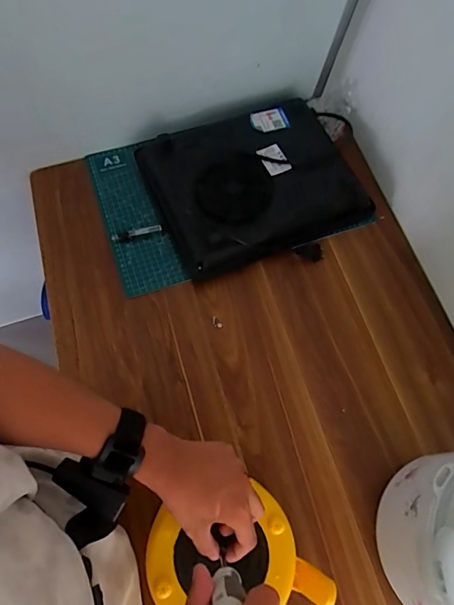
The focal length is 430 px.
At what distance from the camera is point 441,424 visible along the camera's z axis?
2.072 ft

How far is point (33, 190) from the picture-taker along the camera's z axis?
2.498 ft

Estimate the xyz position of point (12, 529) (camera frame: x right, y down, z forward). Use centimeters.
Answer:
(-15.2, 16.0, 30.5)

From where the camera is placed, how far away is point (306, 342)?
66.7cm

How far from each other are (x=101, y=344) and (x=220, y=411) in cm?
21.1

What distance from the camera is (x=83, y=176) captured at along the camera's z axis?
2.640ft

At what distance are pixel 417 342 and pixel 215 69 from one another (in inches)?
21.68

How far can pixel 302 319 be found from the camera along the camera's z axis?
67.9 cm

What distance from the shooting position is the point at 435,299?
729mm

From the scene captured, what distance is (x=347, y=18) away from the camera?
696mm

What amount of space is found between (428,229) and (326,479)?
434 millimetres

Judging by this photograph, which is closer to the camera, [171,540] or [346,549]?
[171,540]

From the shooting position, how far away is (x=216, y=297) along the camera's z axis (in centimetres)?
69.0

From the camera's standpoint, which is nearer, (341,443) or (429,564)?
(429,564)

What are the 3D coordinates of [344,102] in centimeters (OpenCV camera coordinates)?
(22.2, -37.8, 81.6)

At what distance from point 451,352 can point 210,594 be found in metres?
0.556

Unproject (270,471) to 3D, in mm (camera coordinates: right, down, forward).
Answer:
(60, 234, 595)

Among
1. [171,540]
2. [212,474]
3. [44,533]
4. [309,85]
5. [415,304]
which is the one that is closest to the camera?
[44,533]

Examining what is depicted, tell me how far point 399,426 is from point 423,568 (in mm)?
233

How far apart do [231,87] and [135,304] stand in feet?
1.403

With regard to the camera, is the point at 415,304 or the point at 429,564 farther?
the point at 415,304

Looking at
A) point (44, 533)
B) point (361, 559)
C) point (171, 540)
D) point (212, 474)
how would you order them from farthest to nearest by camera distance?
point (361, 559)
point (171, 540)
point (212, 474)
point (44, 533)

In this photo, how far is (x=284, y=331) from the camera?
0.670m
